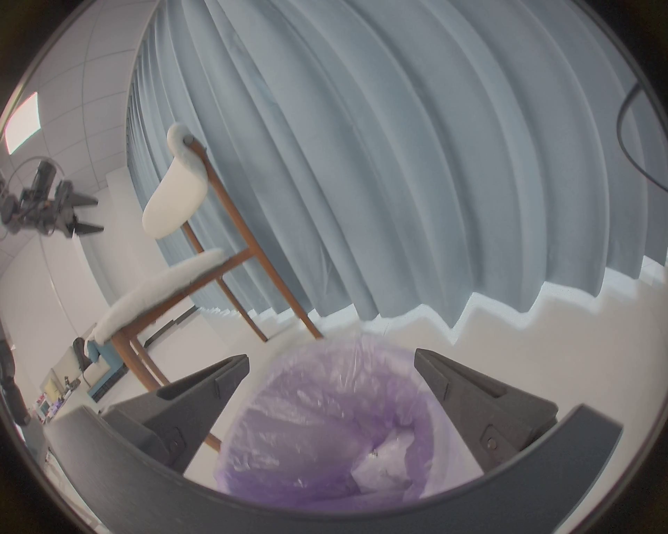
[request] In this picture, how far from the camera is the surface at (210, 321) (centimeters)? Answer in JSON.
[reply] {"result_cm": 159.8}
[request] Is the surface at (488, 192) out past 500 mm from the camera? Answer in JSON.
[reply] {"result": false}
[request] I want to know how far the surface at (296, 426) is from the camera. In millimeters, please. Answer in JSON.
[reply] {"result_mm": 150}
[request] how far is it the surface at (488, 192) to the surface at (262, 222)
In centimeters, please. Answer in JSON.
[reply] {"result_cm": 66.3}
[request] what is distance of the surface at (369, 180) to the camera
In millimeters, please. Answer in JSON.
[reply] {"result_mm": 393}
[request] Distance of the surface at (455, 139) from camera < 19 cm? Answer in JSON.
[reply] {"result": false}
